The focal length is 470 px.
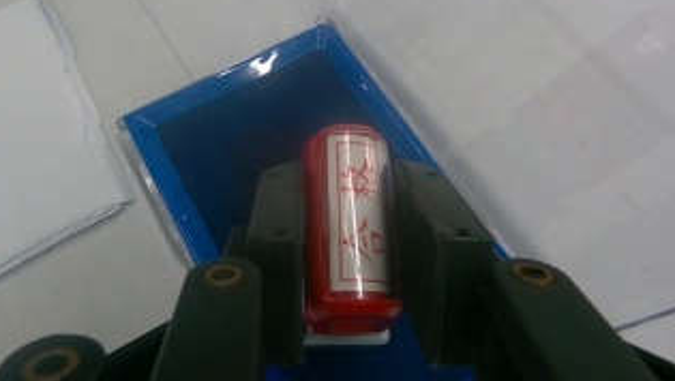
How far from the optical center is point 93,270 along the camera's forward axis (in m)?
0.147

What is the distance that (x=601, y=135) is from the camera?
180 mm

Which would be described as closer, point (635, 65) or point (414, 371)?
point (414, 371)

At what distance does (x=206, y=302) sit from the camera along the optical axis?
0.064 metres

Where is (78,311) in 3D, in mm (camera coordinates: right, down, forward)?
(-82, 38, 142)

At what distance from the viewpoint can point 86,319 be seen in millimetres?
141

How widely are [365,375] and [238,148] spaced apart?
79 millimetres

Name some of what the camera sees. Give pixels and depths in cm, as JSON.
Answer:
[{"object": "blue ink pad box", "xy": [208, 148], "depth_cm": 15.0}, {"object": "red stamp", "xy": [348, 230], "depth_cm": 9.2}]

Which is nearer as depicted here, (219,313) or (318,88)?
(219,313)

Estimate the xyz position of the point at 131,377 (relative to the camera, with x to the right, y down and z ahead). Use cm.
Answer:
(-2.9, 2.7, 6.4)

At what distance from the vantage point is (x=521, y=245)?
163 mm

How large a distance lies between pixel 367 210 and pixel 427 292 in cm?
2.1

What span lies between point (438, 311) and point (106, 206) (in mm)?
121

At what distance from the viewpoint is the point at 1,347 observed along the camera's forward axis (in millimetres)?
136

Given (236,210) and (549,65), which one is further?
(549,65)

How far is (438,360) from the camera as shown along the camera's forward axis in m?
0.080

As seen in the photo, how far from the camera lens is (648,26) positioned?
20.2 cm
